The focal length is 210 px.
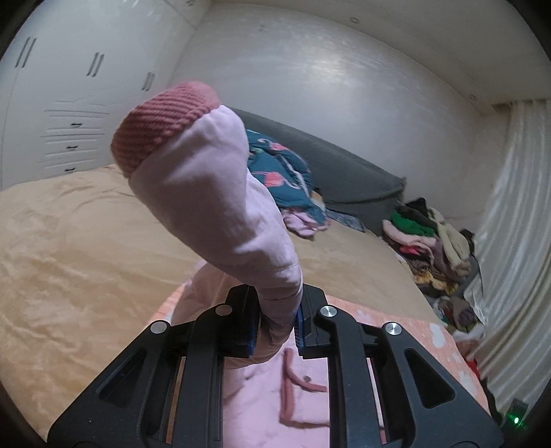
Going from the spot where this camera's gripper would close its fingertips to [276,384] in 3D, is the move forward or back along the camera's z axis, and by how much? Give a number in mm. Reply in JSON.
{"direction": "forward", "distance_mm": 134}

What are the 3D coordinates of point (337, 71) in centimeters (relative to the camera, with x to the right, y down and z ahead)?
(66.2, -158.2, 180.1)

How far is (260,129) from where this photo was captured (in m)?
1.884

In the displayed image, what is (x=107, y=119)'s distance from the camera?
1.408 meters

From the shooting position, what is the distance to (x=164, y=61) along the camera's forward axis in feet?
5.510

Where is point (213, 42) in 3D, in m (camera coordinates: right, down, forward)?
(-0.764, -2.156, 1.832)

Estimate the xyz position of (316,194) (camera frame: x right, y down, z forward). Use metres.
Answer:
(0.369, -0.225, 1.877)

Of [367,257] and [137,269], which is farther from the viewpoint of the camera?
[367,257]

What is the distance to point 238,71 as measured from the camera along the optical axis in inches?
75.81

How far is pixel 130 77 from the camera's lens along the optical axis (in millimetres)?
1378

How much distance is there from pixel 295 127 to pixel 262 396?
7.103 ft

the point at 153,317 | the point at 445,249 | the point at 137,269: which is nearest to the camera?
the point at 153,317

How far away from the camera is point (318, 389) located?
25.6 cm

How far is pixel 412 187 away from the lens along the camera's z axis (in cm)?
196.1

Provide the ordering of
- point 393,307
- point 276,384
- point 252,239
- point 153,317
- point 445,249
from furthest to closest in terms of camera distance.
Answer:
point 445,249 > point 393,307 > point 153,317 > point 276,384 > point 252,239

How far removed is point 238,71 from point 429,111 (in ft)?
7.394

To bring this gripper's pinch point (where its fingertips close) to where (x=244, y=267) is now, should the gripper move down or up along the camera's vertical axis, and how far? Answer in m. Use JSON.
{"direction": "up", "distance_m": 0.021}

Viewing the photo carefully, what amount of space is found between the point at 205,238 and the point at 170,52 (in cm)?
282.3

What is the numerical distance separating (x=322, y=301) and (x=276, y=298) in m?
0.024

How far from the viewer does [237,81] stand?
195.8 cm

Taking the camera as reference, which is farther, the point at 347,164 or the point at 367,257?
the point at 347,164

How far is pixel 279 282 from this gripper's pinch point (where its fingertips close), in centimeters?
6.6

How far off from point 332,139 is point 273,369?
2096mm

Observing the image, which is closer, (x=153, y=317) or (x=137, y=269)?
(x=153, y=317)

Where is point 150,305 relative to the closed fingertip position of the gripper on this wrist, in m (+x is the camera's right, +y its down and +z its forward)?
(-0.253, 0.140, 0.217)

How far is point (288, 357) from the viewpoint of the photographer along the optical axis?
30.7 centimetres
